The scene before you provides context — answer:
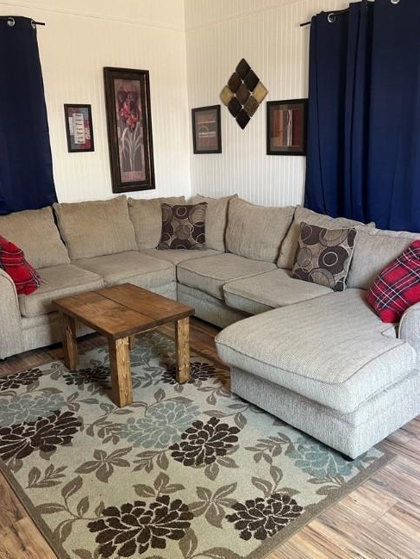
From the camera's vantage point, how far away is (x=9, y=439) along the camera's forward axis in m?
2.53

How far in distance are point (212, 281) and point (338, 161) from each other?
1312 millimetres

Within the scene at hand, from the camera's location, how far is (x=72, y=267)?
3922 mm

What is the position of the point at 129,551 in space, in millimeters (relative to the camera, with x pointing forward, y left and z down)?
(1847, 294, 996)

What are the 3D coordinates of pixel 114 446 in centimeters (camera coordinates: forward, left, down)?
(246, 47, 82)

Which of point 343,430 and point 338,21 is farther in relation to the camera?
point 338,21

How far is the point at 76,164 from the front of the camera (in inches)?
175

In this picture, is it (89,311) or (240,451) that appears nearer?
(240,451)

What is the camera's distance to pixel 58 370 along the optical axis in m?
3.25

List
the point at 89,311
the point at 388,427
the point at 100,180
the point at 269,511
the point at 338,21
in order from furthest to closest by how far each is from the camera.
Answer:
the point at 100,180
the point at 338,21
the point at 89,311
the point at 388,427
the point at 269,511

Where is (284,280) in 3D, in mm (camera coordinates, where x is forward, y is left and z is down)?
(3479, -516, 5)

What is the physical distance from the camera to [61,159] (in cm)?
435

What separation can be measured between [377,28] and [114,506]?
3.20m

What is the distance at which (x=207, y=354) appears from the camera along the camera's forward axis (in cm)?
346

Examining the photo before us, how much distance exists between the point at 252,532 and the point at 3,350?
6.93 feet

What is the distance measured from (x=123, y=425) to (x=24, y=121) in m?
2.71

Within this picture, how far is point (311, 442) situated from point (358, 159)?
6.72 feet

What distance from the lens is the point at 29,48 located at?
12.9 feet

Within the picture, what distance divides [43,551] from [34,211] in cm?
283

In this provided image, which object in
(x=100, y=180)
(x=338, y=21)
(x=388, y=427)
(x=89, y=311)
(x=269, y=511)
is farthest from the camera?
(x=100, y=180)

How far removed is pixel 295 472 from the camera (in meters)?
2.25

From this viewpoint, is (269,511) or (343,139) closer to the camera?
(269,511)

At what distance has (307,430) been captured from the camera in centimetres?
244
